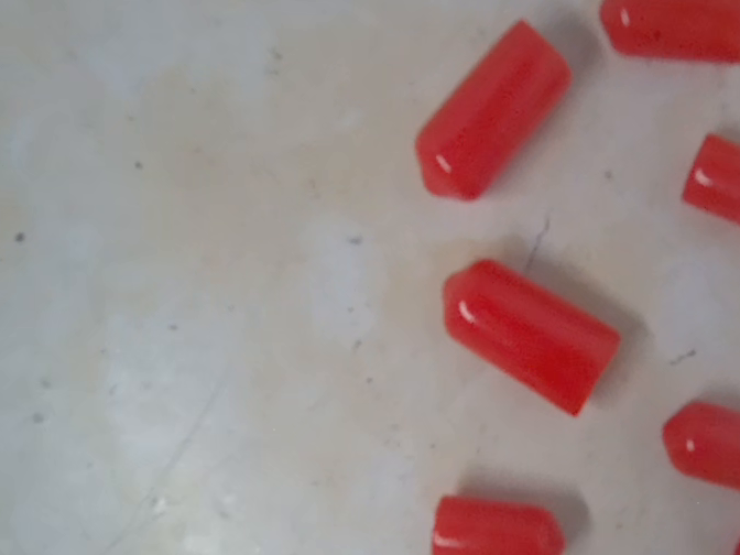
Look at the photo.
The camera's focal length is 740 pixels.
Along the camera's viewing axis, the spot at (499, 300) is 10.1 cm out.
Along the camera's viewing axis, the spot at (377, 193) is 11.5 cm out.
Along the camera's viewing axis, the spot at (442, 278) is 11.1 cm out.
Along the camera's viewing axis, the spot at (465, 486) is 10.8 cm out.
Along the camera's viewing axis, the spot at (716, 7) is 9.6 cm out.
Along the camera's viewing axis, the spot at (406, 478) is 11.1 cm out.
